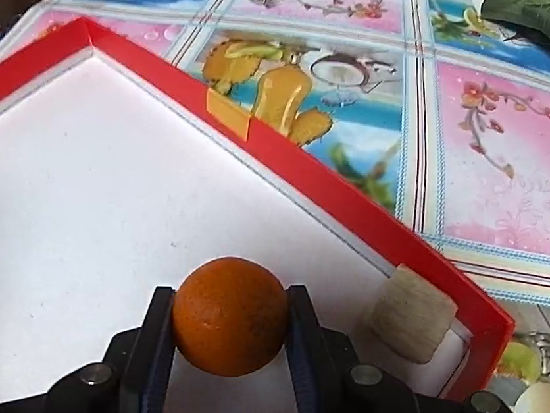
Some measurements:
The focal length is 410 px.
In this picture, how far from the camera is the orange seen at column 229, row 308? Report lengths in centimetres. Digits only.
10
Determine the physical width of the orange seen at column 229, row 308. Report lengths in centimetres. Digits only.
3
